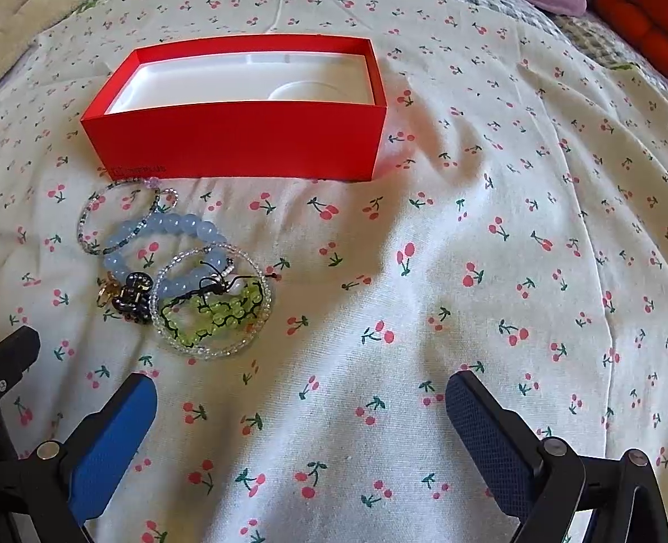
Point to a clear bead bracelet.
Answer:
(211,350)

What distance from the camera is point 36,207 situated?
179 mm

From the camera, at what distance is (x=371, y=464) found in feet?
0.440

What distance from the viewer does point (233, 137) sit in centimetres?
17.5

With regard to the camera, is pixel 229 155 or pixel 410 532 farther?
pixel 229 155

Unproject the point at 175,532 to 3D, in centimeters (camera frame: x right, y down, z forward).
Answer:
(-6.8, 11.8, 11.0)

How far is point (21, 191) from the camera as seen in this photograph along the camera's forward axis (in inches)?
7.26

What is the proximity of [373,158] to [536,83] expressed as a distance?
0.794 ft

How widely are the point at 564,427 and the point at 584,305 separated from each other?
77 mm

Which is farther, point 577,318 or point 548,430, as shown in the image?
point 577,318

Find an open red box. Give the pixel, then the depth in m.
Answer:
(239,147), 0.183 m

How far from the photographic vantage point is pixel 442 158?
210 mm

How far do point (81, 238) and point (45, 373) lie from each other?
0.289ft

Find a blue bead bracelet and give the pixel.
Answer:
[167, 226]

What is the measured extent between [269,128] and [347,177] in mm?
58

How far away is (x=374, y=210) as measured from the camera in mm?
193

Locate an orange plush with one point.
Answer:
(660,32)

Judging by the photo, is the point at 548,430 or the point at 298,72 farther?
the point at 298,72

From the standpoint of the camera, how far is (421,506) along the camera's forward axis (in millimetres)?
125

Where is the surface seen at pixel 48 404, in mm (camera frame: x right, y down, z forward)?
(-151, 71, 128)

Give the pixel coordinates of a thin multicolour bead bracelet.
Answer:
[91,218]

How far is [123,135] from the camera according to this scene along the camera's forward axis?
164 millimetres
